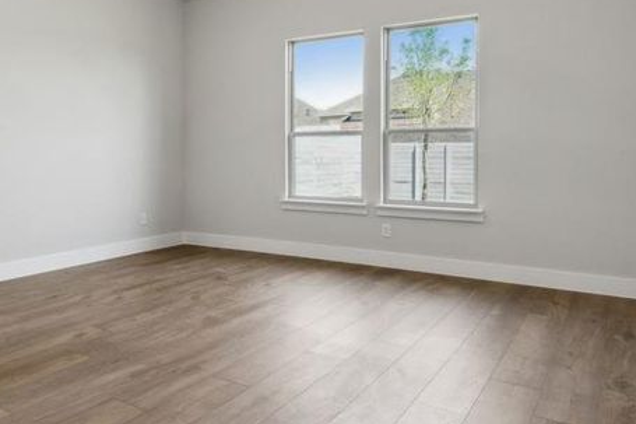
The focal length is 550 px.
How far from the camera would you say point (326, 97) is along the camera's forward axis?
596 centimetres

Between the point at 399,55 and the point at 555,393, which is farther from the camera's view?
the point at 399,55

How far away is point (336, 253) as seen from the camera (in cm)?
589

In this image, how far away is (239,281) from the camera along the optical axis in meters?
4.81

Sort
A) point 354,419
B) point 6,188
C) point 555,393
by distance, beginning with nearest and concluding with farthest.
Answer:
point 354,419, point 555,393, point 6,188

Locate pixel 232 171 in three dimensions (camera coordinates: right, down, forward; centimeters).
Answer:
(-101, -47, 638)

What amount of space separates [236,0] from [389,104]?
85.7 inches

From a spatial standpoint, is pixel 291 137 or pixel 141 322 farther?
pixel 291 137

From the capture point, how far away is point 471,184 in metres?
5.40

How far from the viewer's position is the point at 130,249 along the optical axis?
5.90 meters

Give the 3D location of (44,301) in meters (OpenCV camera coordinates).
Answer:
(-2.04, 0.68, 3.88)

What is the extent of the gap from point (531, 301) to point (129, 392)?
10.5 ft

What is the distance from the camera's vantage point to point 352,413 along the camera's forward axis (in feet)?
8.21

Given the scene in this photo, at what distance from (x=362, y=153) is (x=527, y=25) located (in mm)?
1783

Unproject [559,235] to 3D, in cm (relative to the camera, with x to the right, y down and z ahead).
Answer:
(188, 16, 510)

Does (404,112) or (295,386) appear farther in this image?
(404,112)

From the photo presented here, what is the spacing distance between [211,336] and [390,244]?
8.80 feet

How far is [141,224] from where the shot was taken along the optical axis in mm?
6084

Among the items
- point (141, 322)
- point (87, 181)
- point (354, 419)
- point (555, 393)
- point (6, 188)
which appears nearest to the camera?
point (354, 419)

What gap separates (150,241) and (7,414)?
4089 mm

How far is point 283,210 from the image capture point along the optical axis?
6.16 meters

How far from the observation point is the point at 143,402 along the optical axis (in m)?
2.42

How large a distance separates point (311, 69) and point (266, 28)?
2.29 ft
